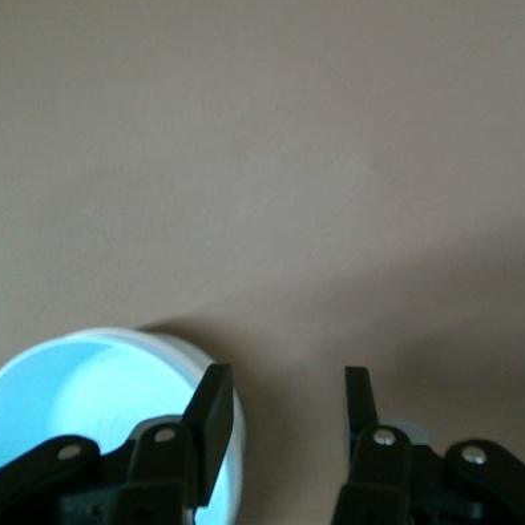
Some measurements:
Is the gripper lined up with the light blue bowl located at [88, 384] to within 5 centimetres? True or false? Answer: false
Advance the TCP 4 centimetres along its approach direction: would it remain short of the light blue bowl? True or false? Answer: true
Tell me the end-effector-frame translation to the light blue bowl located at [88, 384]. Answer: 10.1 centimetres to the left, 3.4 centimetres down, 7.7 centimetres forward
